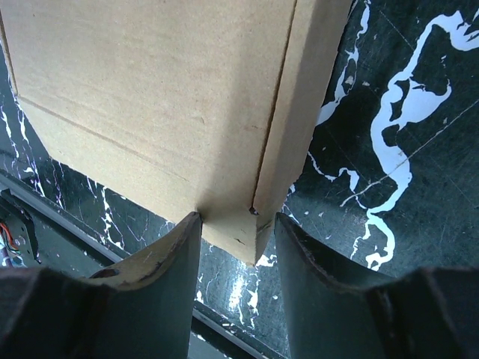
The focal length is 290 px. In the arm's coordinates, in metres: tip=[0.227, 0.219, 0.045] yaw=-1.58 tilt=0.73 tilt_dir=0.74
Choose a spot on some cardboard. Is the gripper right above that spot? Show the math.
Cardboard: at (182, 102)
Spot straight below the gripper: (238, 220)
Error right in the picture ≈ -0.013 m
Error up in the picture ≈ 0.060 m
Picture right, in the arm's axes = (cos(yaw), sin(yaw)) = (cos(-1.58), sin(-1.58)) = (-0.009, -1.000)
Picture up, in the arm's axes = (-sin(yaw), cos(yaw)) = (1.000, -0.009)
Move = error right × picture right + error up × picture up = -0.013 × (-0.009, -1.000) + 0.060 × (1.000, -0.009) = (0.060, 0.012) m
Target = tip + move = (0.227, 0.219) + (0.060, 0.012) = (0.287, 0.231) m
Length of the move = √(0.060² + 0.012²) = 0.061 m
Lined up (within 0.02 m)? 0.061 ≥ 0.02, so no
